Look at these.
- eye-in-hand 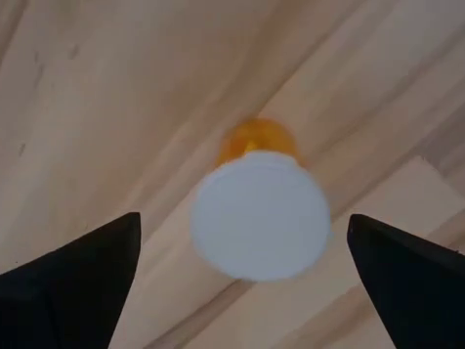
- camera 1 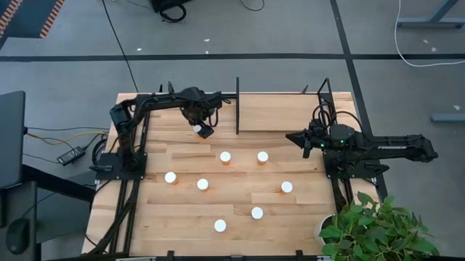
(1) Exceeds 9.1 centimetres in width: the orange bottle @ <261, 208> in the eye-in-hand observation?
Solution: no
